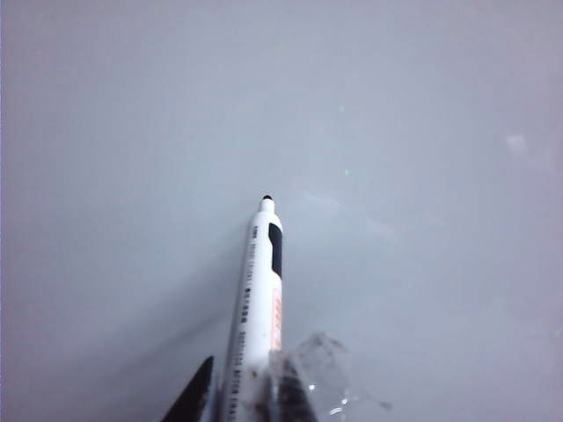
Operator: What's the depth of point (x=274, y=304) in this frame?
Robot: Around 12.0cm
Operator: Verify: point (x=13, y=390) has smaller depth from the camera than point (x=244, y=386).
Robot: No
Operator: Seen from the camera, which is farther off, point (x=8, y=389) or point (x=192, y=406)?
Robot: Point (x=8, y=389)
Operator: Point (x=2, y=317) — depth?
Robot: Around 29.0cm
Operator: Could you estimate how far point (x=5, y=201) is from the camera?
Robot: Around 27.0cm
